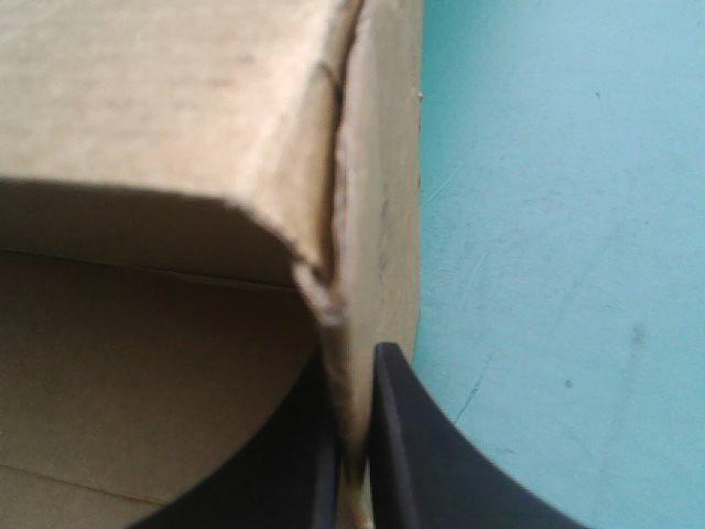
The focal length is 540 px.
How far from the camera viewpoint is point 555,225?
26.4cm

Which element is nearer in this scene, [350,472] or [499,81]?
[350,472]

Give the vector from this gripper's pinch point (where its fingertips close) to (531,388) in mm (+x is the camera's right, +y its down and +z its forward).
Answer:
(72, 29, 102)

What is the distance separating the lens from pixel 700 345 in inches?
8.89

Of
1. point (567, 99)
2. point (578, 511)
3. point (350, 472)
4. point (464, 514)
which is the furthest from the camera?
point (567, 99)

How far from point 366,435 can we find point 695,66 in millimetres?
313

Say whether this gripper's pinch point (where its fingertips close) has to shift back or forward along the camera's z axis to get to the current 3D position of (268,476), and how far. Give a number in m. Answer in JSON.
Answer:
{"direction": "back", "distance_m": 0.052}

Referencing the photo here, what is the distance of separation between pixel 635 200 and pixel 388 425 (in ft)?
0.753

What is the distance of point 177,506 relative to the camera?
0.062m

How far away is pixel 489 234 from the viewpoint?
266 mm

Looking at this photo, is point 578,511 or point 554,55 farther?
point 554,55

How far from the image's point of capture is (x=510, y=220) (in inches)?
10.58

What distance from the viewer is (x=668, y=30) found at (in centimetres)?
32.8

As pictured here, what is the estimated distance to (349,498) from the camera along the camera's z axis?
0.104 metres

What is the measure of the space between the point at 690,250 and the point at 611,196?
42mm

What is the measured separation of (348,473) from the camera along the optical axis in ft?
0.318

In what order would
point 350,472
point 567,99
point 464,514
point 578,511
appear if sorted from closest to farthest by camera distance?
point 464,514 → point 350,472 → point 578,511 → point 567,99

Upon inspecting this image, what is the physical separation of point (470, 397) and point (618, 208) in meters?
0.120

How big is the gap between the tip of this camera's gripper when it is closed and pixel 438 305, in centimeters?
13.2

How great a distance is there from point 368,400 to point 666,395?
172 millimetres

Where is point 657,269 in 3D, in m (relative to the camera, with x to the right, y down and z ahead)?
(0.137, 0.014, 0.246)

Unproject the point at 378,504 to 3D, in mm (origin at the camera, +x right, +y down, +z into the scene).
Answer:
(5, 45, 92)

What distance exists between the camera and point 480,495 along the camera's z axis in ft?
0.219

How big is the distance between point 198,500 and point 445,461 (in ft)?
0.108

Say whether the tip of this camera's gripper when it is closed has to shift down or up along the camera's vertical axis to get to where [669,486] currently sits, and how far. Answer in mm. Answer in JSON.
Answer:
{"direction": "down", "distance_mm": 58}

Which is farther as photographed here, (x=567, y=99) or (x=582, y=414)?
(x=567, y=99)

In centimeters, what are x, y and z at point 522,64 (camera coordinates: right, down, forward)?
(10.2, -10.4, 32.5)
